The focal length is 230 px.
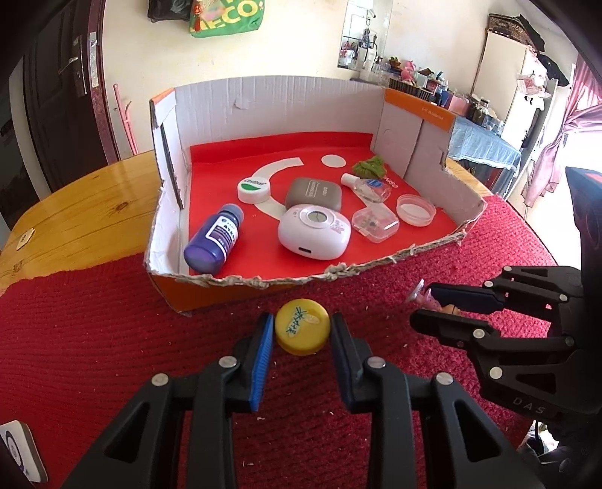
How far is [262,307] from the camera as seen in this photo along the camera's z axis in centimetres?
14.4

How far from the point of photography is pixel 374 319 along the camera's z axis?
144mm

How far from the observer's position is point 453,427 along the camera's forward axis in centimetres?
4.2

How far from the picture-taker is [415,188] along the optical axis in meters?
0.252

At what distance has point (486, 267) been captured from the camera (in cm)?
18.6

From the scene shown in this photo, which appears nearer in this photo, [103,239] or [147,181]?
[103,239]

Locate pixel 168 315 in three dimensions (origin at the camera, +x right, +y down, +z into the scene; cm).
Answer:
(-8.8, 3.5, 13.1)

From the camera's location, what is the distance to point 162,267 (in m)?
0.114

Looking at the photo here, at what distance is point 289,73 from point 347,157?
1064 mm

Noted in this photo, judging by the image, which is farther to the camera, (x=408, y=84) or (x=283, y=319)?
(x=408, y=84)

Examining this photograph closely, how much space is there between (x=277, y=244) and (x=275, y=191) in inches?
2.95

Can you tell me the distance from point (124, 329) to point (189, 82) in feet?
3.940

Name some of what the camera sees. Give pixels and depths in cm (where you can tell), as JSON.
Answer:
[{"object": "cardboard box", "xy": [263, 109], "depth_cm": 22.7}, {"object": "grey case", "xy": [314, 193], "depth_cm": 19.0}, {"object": "wooden table", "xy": [87, 211]}, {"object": "yellow bottle cap", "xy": [301, 330], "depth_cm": 11.3}, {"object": "small clear box", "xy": [374, 224]}, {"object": "purple bottle", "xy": [214, 238], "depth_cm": 13.4}]

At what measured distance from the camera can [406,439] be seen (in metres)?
0.042

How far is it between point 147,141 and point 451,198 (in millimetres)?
1329

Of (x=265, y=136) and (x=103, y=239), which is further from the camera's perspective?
(x=265, y=136)

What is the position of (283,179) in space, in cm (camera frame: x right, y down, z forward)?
(-2.0, -8.8, 23.7)

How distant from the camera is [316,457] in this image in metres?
0.089
